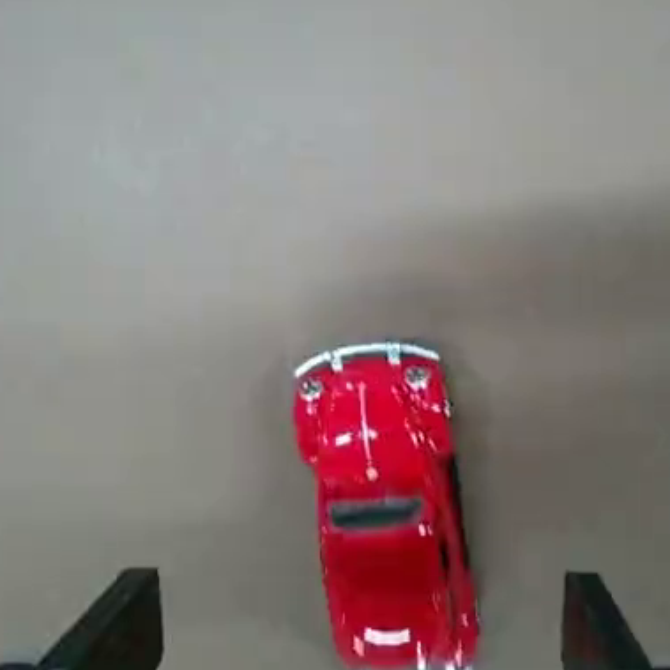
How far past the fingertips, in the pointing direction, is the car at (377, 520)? Roughly 3.1cm
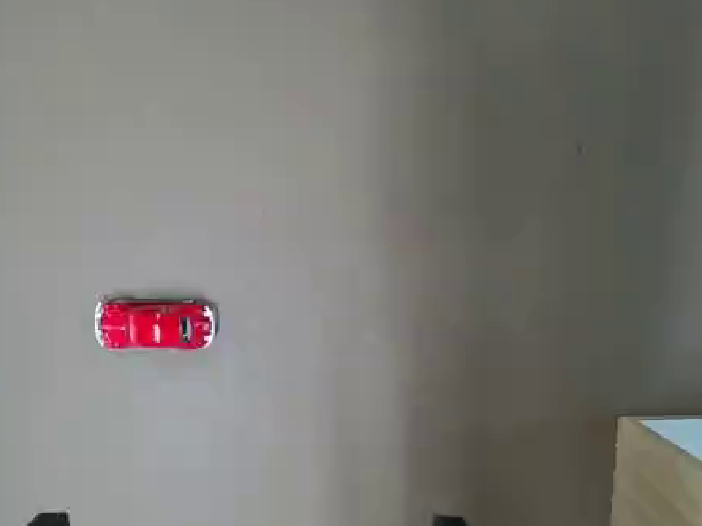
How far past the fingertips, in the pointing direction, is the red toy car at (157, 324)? Roughly 42.7cm
